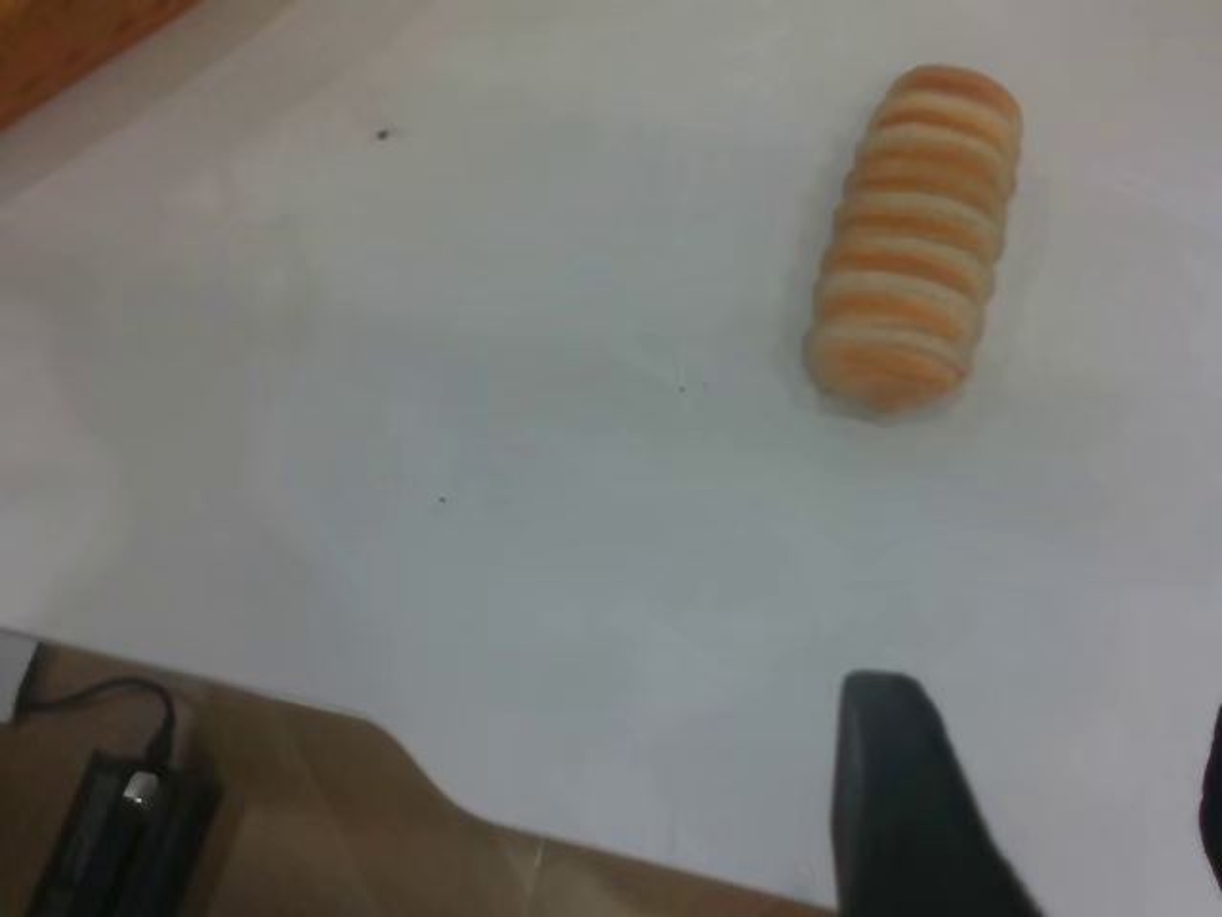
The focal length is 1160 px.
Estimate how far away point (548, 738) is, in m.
0.413
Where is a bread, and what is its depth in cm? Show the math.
Position in the image: (915, 260)
Endpoints: (872, 411), (961, 67)
Size in the image = sqrt((961 - 872)**2 + (411 - 67)**2) = 355 px
True size ~ 14.2 cm
Depth = focal length * true size / size in the image = 1160 * 14.2 / 355 = 46.4 cm
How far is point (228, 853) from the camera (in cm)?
121.9
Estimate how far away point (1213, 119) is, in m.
0.482
